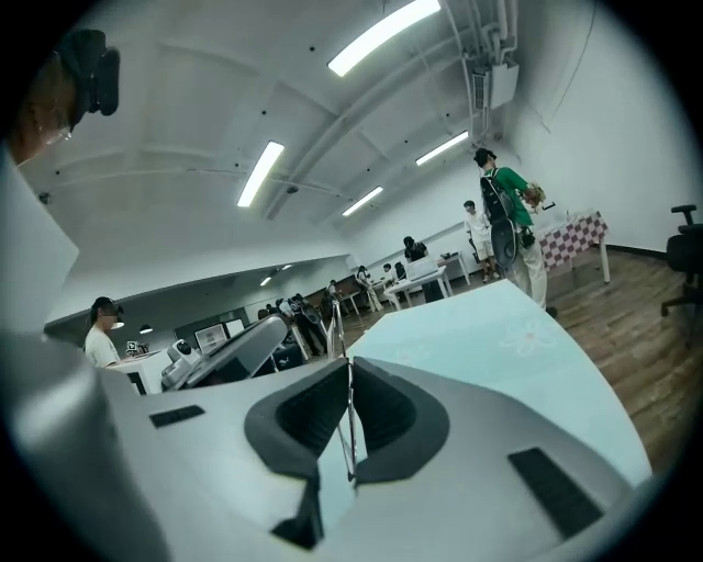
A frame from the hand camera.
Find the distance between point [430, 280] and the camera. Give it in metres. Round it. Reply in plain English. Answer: Around 2.0m.
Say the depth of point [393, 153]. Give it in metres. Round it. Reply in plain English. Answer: Depth: 3.1m.
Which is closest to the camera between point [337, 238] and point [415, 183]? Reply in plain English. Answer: Pretty sure it's point [415, 183].
